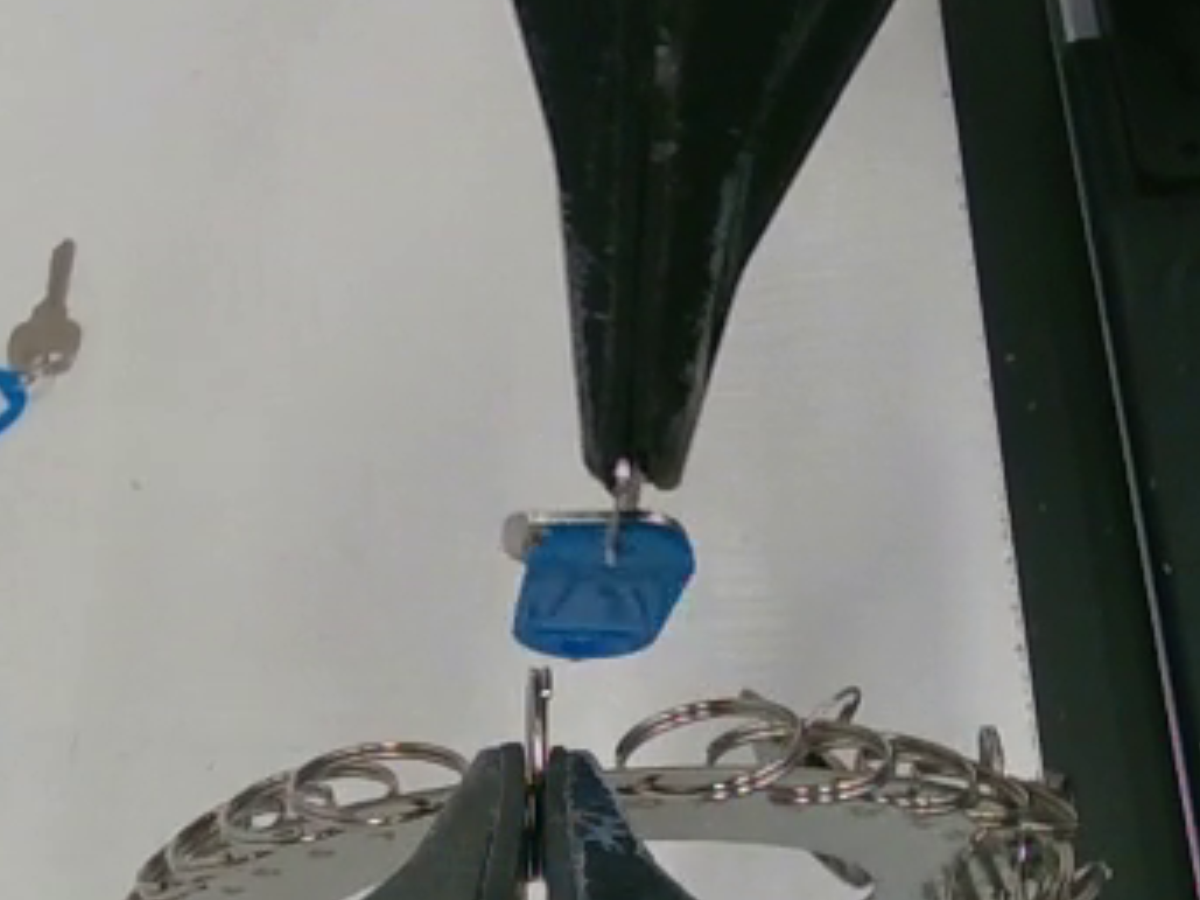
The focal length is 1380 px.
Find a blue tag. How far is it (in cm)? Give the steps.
Position in the image: (593, 604)
Endpoints: (523, 590), (683, 590)
Size in pixels = 683 - 523 = 160 px
Real size: about 2.1 cm
Distance from the camera = focal length * real size / size in pixels = 1380 * 2.1 / 160 = 18.1 cm
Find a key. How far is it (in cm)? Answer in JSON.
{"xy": [40, 348], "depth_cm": 45.4}
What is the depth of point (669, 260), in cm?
14.7
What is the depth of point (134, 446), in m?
0.433
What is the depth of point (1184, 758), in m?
0.344
